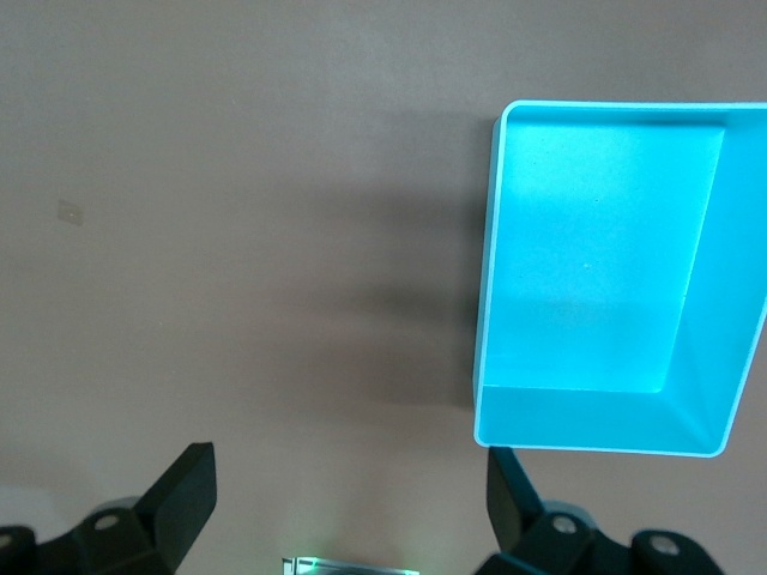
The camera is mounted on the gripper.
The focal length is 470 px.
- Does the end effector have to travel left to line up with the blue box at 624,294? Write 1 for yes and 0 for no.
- 0
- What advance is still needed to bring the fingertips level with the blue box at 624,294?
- Roughly 13.3 in.
